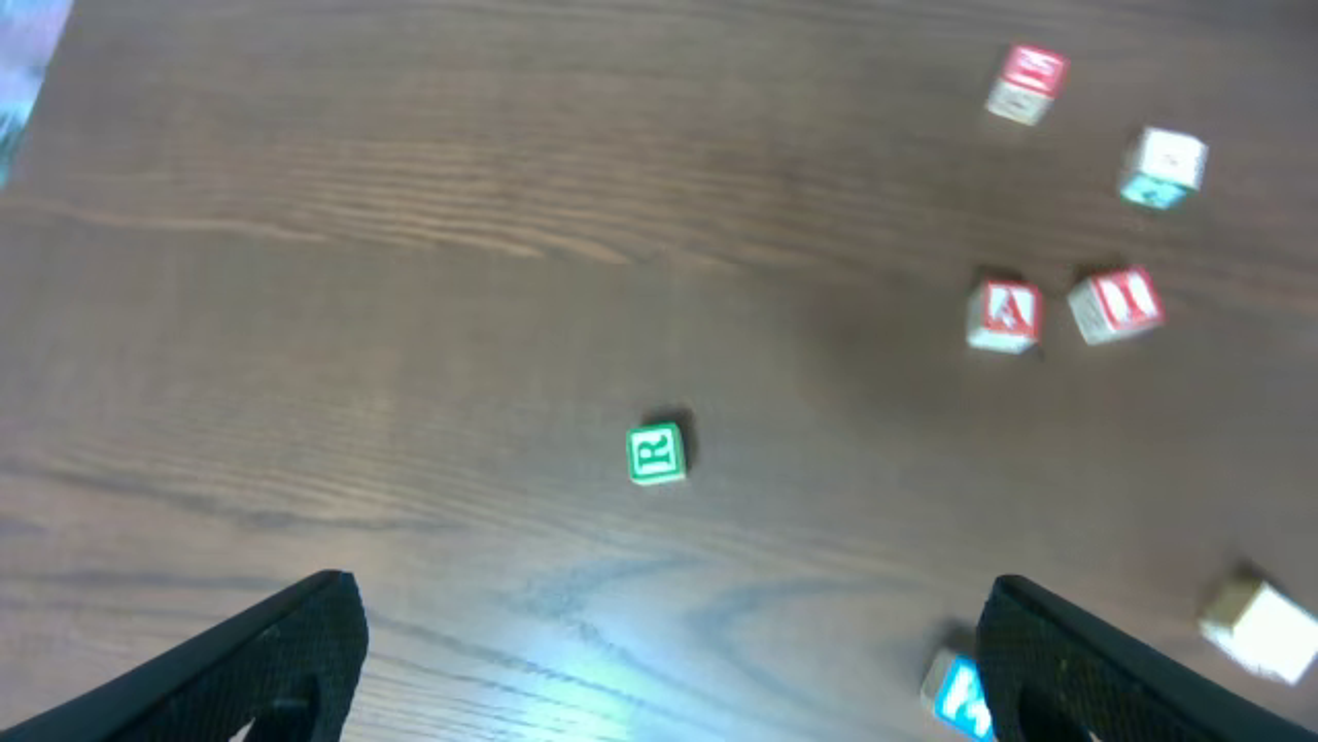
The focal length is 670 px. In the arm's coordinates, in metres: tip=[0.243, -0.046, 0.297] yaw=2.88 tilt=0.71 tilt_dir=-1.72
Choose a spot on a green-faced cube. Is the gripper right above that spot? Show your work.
Green-faced cube: at (655, 460)
Going straight down, the gripper lands at: (712, 559)
Error right in the picture: about -0.031 m
Error up in the picture: about 0.055 m
Picture right, in the arm's axes = (cos(yaw), sin(yaw)) = (cos(2.88), sin(2.88)) = (-0.966, 0.259)
Picture up, in the arm's axes = (-sin(yaw), cos(yaw)) = (-0.259, -0.966)
Move = error right * picture right + error up * picture up = -0.031 * (-0.966, 0.259) + 0.055 * (-0.259, -0.966) = (0.016, -0.061) m
Target = tip + move = (0.243, -0.046) + (0.016, -0.061) = (0.259, -0.107) m
Distance to move = sqrt(0.016^2 + (-0.061)^2) = 0.063 m
Lined up (within 0.02 m)? 0.063 >= 0.02, so no
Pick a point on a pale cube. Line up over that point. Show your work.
Pale cube: at (1257, 625)
Going straight down, the gripper lands at: (712, 559)
Error right in the picture: about 0.268 m
Error up in the picture: about -0.028 m
Picture right, in the arm's axes = (cos(yaw), sin(yaw)) = (cos(2.88), sin(2.88)) = (-0.966, 0.259)
Picture up, in the arm's axes = (-sin(yaw), cos(yaw)) = (-0.259, -0.966)
Move = error right * picture right + error up * picture up = 0.268 * (-0.966, 0.259) + (-0.028) * (-0.259, -0.966) = (-0.252, 0.096) m
Target = tip + move = (0.243, -0.046) + (-0.252, 0.096) = (-0.009, 0.050) m
Distance to move = sqrt((-0.252)^2 + 0.096^2) = 0.270 m
Lined up before moving (within 0.02 m)? 0.270 >= 0.02, so no
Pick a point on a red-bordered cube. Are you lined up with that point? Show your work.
Red-bordered cube: at (1003, 322)
Going straight down, the gripper lands at: (712, 559)
Error right in the picture: about 0.165 m
Error up in the picture: about 0.130 m
Picture right, in the arm's axes = (cos(yaw), sin(yaw)) = (cos(2.88), sin(2.88)) = (-0.966, 0.259)
Picture up, in the arm's axes = (-sin(yaw), cos(yaw)) = (-0.259, -0.966)
Move = error right * picture right + error up * picture up = 0.165 * (-0.966, 0.259) + 0.130 * (-0.259, -0.966) = (-0.193, -0.083) m
Target = tip + move = (0.243, -0.046) + (-0.193, -0.083) = (0.050, -0.129) m
Distance to move = sqrt((-0.193)^2 + (-0.083)^2) = 0.210 m
Lined up (within 0.02 m)? 0.210 >= 0.02, so no
